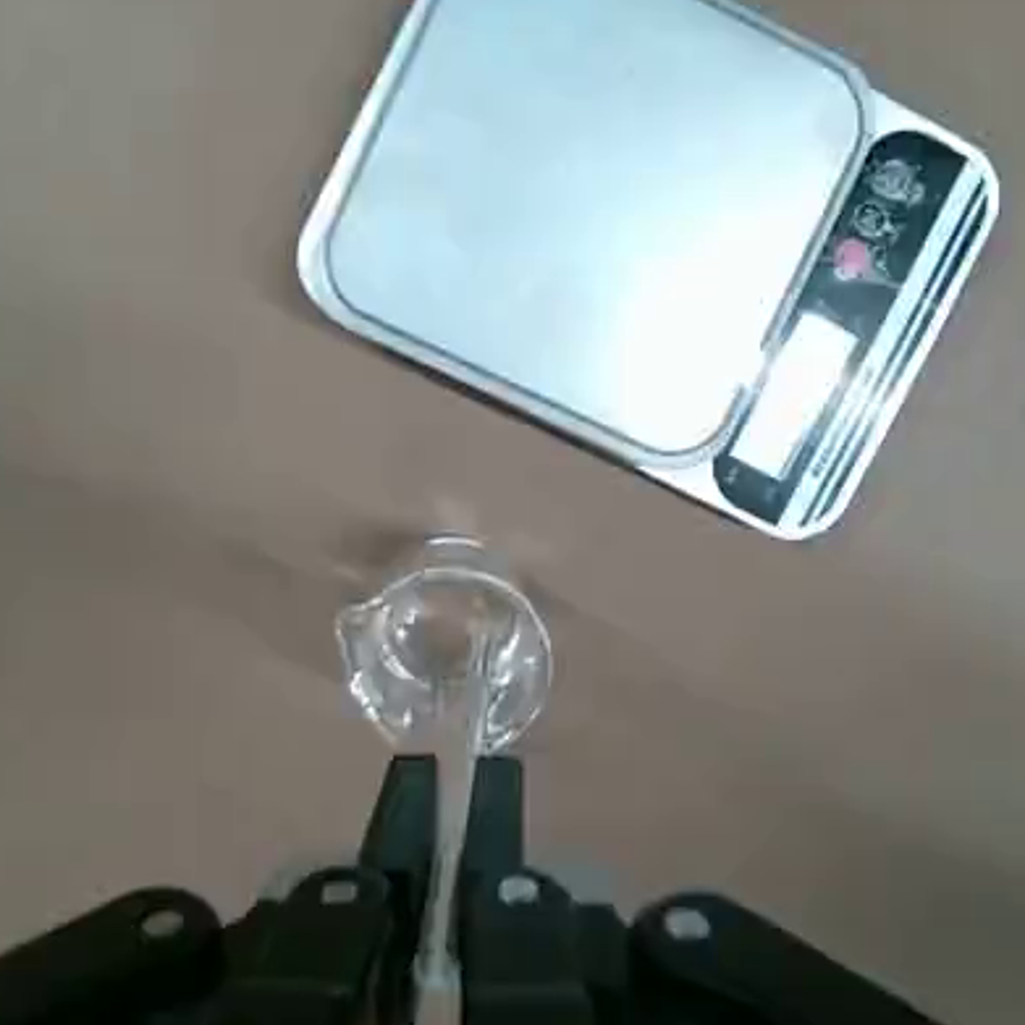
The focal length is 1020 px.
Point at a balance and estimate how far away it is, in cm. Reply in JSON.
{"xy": [593, 281], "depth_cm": 32.3}
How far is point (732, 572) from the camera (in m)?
0.37
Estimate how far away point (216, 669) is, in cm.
36.5
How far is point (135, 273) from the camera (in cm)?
34.9
